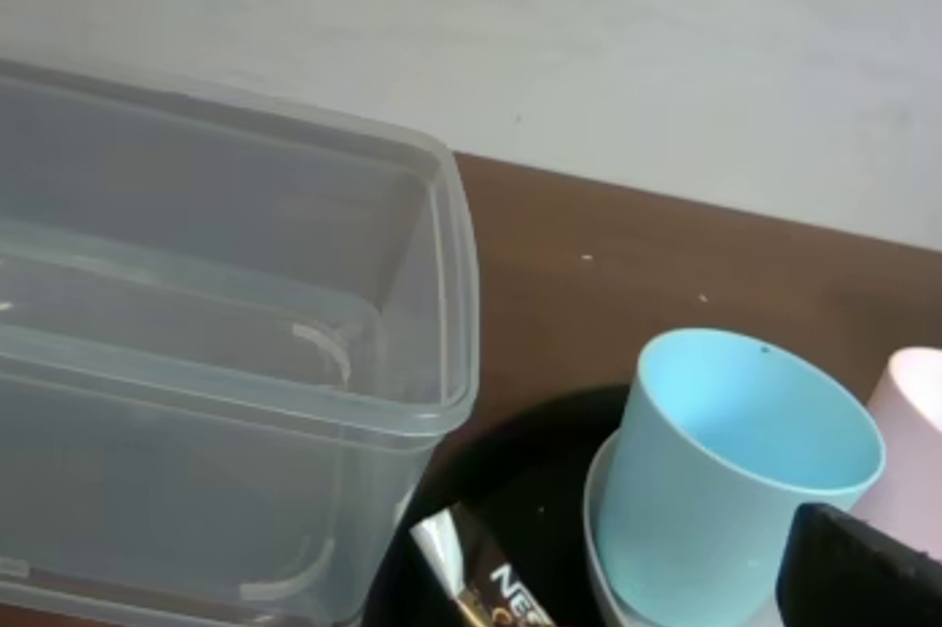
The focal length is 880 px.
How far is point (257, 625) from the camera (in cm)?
27.3
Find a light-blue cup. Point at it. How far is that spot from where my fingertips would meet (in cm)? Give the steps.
Where the fingertips would meet: pixel (353, 556), depth ≈ 9.5 cm
Light-blue cup: pixel (746, 437), depth ≈ 31.2 cm
Forward = object depth − fingertip depth = 31.2 − 9.5 = 21.7 cm
Right of the fingertips ≈ 13.9 cm
Down from the fingertips ≈ 3.4 cm
Straight-line distance = √(forward² + right² + down²) = √(21.7² + 13.9² + 3.4²) = 26.0 cm
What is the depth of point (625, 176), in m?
0.645
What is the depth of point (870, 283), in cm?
59.9
